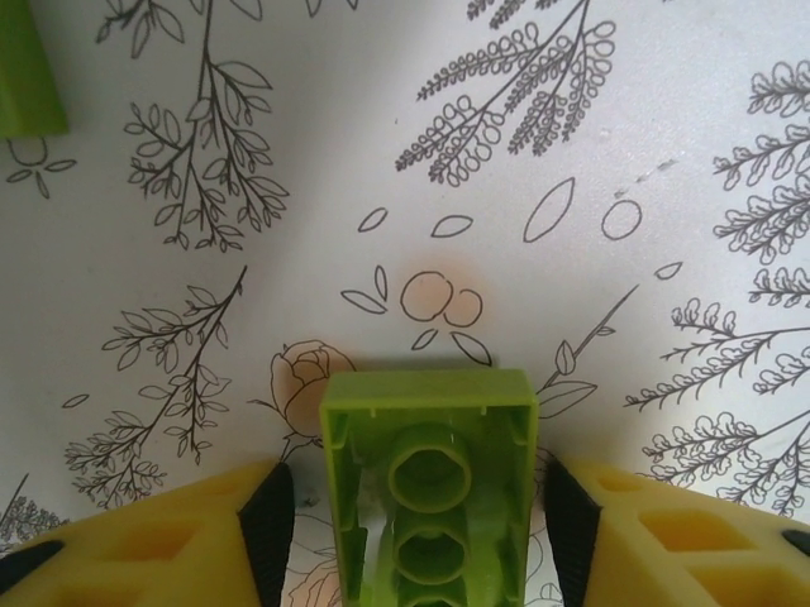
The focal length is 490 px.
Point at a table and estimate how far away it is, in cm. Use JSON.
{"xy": [658, 114], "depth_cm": 7.0}
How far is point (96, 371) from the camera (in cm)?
8.6
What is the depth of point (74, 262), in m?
0.079
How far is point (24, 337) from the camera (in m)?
0.084
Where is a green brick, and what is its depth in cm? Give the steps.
Pixel: (428, 417)
Edge pixels: (329, 488), (532, 488)
Size in pixels = 532 − 329 = 203 px
True size ≈ 3.1 cm
Depth = focal length × true size ÷ size in pixels = 490 × 3.1 ÷ 203 = 7.5 cm
